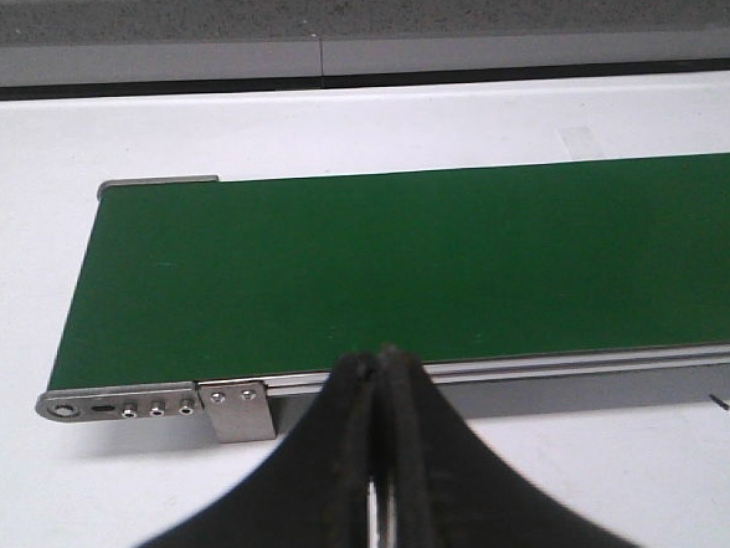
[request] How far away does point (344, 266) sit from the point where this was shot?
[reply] 37.6 centimetres
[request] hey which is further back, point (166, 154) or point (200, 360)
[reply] point (166, 154)
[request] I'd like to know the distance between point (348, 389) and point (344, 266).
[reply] 28.3 centimetres
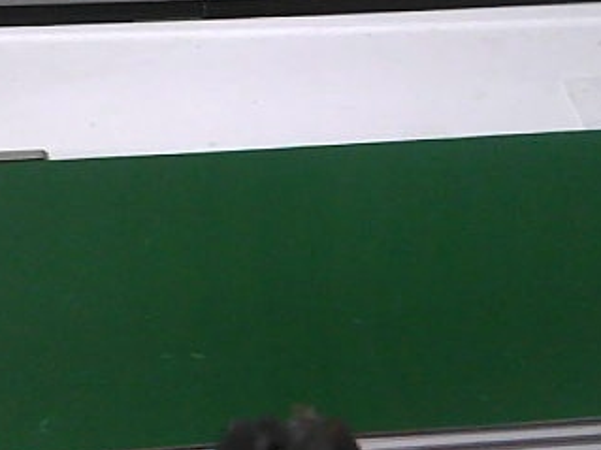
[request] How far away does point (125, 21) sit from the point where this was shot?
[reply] 61.0 centimetres
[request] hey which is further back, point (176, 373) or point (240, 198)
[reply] point (240, 198)
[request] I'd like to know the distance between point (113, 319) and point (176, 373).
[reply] 3.6 centimetres
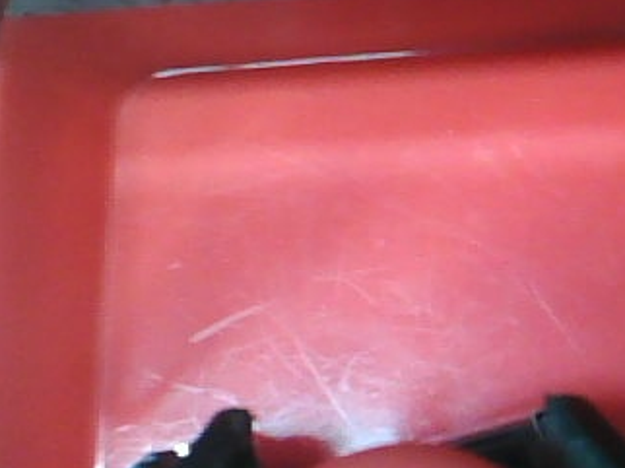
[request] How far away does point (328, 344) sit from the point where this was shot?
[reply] 19.8 centimetres
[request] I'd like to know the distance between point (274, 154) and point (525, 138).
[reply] 5.5 centimetres
